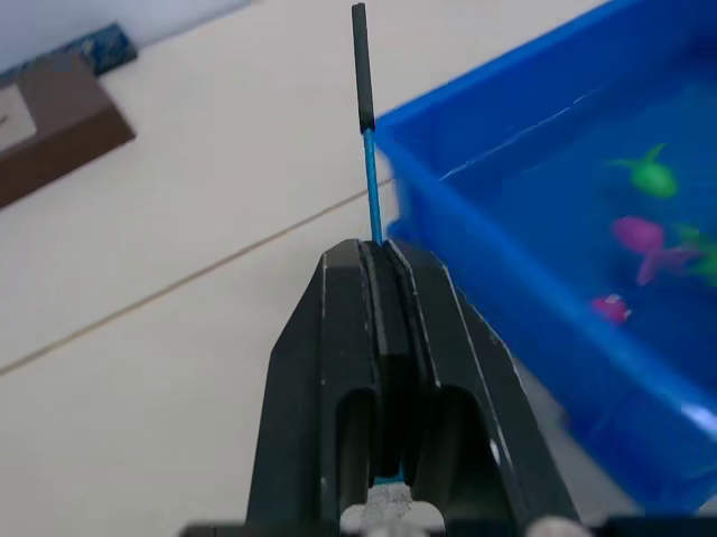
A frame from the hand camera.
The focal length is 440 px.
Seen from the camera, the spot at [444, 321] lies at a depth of 0.064 meters.
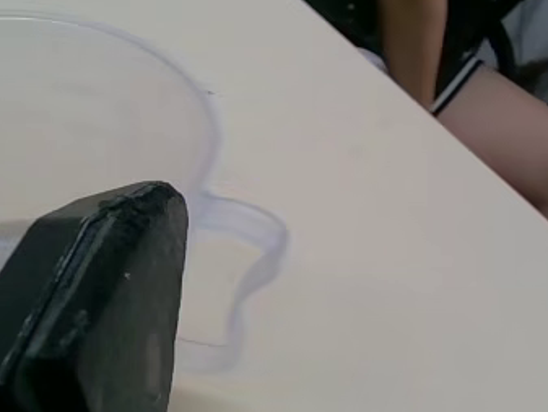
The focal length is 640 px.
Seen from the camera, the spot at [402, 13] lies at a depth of 0.833 meters.
